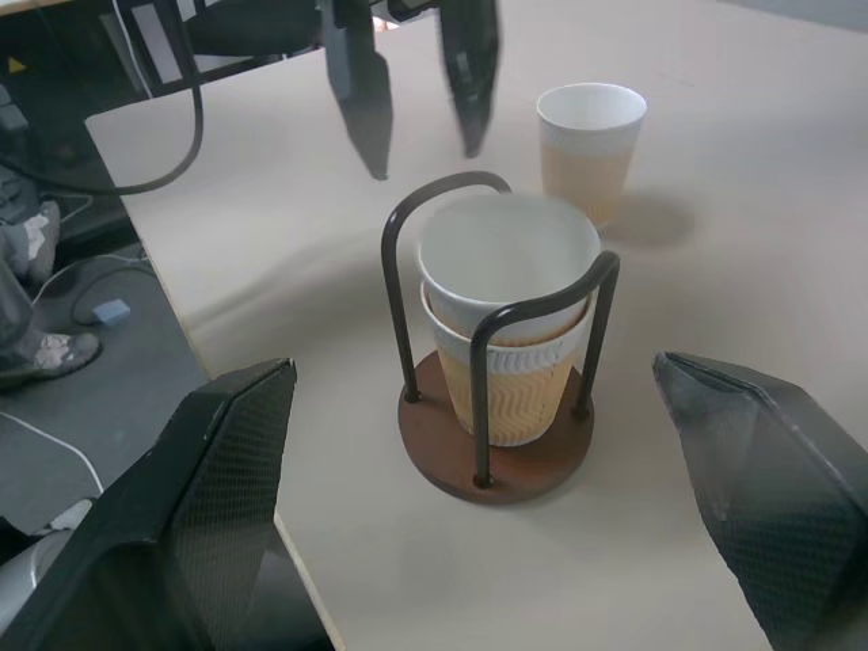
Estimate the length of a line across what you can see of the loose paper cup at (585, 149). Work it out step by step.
Physical span ≈ 6.7 cm
Edge pixels: (540, 136), (630, 162)
Span in pixels = √((630 − 540)² + (162 − 136)²) = 94 px
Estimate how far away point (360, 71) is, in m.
0.204
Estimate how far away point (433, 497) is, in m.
0.266
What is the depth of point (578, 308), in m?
0.201
